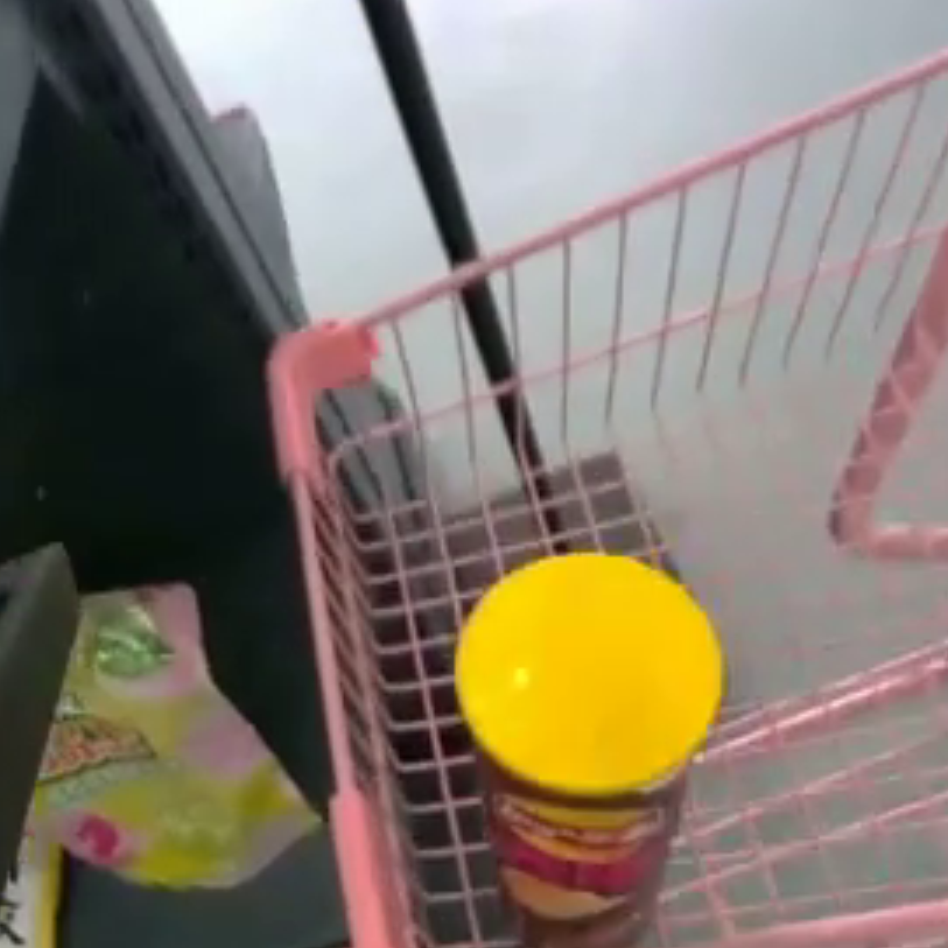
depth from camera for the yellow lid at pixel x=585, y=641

0.303 m

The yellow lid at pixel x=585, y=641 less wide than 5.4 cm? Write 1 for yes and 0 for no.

0

